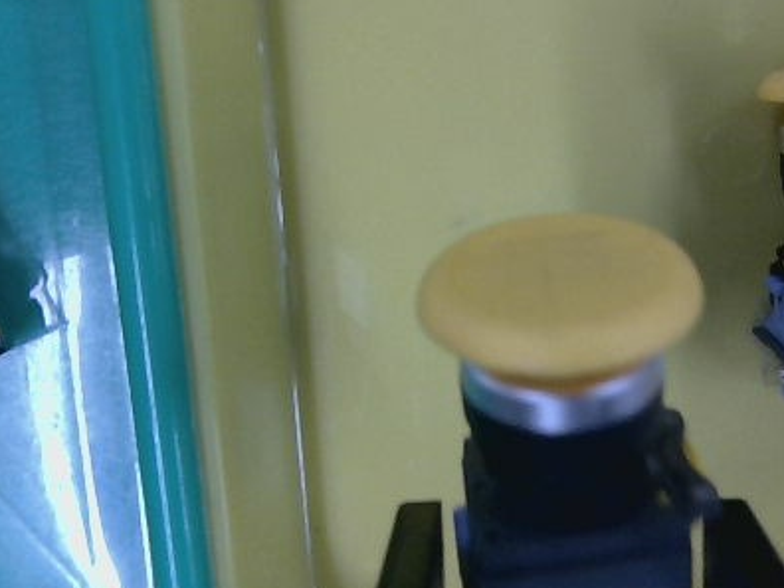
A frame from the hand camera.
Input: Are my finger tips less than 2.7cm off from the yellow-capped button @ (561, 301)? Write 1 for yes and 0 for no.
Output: 0
